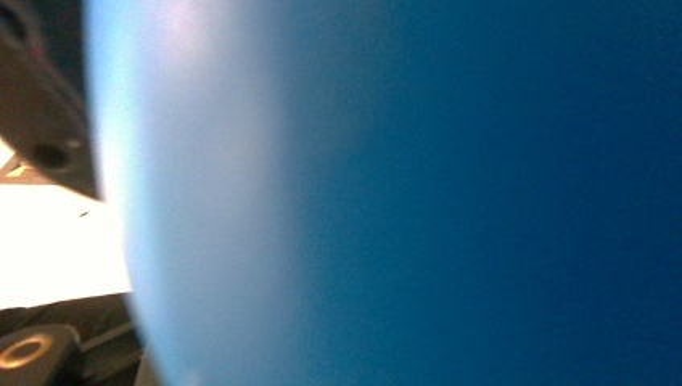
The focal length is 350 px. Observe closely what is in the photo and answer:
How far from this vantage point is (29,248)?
37.81 inches

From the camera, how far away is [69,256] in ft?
3.08

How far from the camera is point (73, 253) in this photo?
0.95 meters
